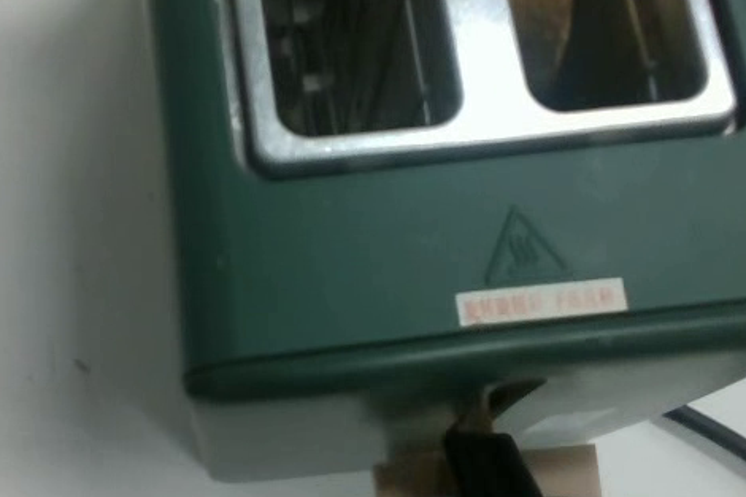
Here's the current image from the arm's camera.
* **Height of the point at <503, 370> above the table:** 156mm
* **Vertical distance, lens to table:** 329mm
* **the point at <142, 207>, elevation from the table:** 0mm
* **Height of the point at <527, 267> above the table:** 163mm
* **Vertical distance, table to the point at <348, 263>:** 163mm
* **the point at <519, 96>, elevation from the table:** 163mm
